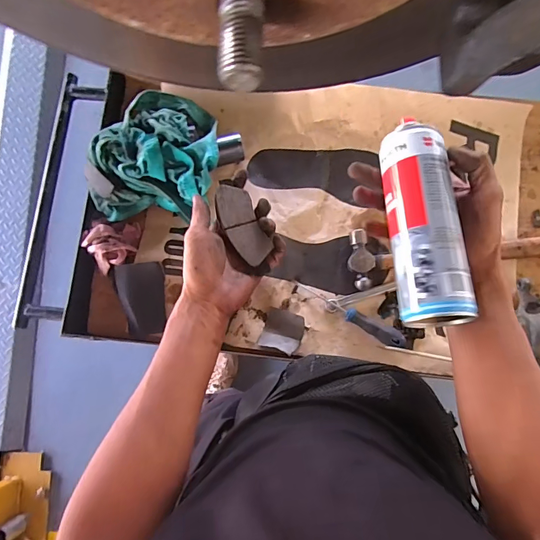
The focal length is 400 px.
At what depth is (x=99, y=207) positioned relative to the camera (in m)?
0.616

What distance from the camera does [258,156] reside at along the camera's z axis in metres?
0.679

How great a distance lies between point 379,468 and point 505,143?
58.5cm

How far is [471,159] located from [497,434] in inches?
9.92

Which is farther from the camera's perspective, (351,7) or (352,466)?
(352,466)

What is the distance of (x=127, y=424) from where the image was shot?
0.364 meters

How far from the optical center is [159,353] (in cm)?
40.5

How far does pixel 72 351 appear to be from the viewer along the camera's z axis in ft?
4.598

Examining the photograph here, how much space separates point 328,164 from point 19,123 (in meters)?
1.366

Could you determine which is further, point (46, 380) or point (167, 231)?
point (46, 380)

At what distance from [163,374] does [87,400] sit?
1222 millimetres

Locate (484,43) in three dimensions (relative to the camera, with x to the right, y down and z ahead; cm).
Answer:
(5.7, -6.0, 10.8)

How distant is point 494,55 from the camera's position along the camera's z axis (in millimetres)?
108

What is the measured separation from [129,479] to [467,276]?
35.2 cm

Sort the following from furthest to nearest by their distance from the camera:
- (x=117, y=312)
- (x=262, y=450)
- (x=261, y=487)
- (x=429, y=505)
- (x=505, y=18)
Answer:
1. (x=117, y=312)
2. (x=262, y=450)
3. (x=261, y=487)
4. (x=429, y=505)
5. (x=505, y=18)

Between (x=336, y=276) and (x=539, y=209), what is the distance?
0.343 meters

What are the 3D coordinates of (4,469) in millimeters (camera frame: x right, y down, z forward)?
(-912, 684, 1346)

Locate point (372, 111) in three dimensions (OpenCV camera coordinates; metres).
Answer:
(0.169, -0.261, 0.664)

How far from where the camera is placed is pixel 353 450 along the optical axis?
0.339m

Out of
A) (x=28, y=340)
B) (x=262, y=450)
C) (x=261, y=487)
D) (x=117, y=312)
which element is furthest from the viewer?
(x=28, y=340)

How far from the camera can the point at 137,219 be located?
0.661 meters

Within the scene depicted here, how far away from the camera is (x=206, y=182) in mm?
578

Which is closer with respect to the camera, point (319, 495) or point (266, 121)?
point (319, 495)
